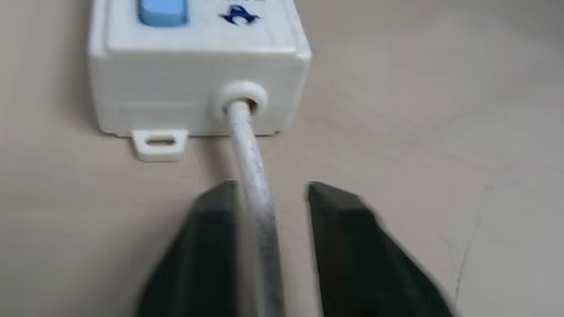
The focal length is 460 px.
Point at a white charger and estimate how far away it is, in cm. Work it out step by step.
Location: (195, 30)
Opposite edges: (92, 22), (300, 22)
Span in the image = 300 - 92 = 208 px
Actual span ≈ 5.4 cm
Distance = focal length × actual span / span in the image = 460 × 5.4 / 208 = 11.9 cm
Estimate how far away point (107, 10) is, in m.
0.12
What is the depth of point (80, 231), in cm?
11.2
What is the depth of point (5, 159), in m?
0.12
